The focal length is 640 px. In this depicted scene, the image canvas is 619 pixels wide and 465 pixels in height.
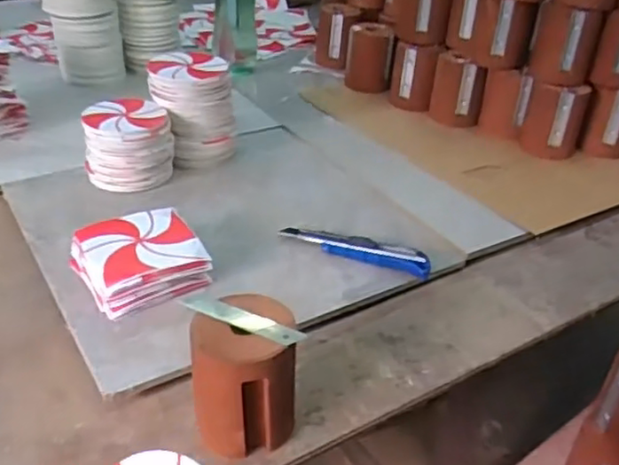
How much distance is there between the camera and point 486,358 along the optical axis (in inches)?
23.32

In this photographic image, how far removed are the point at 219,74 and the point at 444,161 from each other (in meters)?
0.36

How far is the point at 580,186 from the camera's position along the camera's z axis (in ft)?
3.39

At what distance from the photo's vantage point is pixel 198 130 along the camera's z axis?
813mm

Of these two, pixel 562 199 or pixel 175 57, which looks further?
pixel 562 199

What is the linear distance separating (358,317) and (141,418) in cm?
22.7

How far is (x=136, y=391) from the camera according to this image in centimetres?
52.9

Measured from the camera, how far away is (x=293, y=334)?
46.8 cm

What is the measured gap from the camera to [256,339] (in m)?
0.46

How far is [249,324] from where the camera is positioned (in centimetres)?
47.4

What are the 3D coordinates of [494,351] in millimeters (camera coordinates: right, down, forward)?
(172, 111, 599)

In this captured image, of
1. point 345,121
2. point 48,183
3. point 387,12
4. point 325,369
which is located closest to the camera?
point 325,369

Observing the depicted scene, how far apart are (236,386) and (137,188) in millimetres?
401

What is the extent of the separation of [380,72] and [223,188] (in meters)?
0.41

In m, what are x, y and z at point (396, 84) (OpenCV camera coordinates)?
(0.143, -0.241, 1.049)

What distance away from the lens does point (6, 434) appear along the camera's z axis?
0.50 metres

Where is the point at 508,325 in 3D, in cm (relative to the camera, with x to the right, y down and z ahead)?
(19.8, 9.2, 64.1)

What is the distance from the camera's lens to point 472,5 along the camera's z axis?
97.5cm

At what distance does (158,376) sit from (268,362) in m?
0.13

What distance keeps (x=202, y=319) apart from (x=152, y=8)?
73.7 centimetres

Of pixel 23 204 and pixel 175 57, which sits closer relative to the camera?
pixel 23 204

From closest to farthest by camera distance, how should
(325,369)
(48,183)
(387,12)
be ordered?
(325,369)
(48,183)
(387,12)
